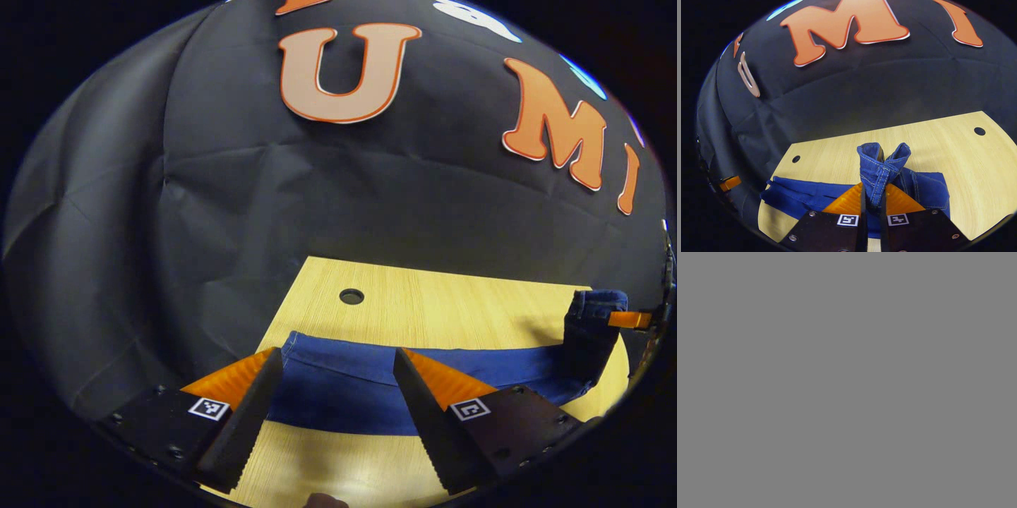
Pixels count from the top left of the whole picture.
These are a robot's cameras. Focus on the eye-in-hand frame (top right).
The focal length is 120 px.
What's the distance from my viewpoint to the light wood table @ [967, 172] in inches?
7.4 inches

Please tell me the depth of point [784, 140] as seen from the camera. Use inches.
27.3 inches

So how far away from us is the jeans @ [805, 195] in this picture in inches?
12.9 inches

